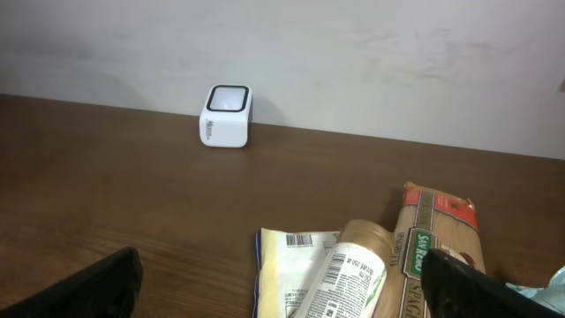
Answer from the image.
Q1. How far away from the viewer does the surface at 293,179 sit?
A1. 46.0 centimeters.

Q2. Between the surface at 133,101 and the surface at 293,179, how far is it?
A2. 50.9 centimeters.

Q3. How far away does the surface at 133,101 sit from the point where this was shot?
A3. 72.7 centimeters.

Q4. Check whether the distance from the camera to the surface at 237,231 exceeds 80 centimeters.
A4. No.

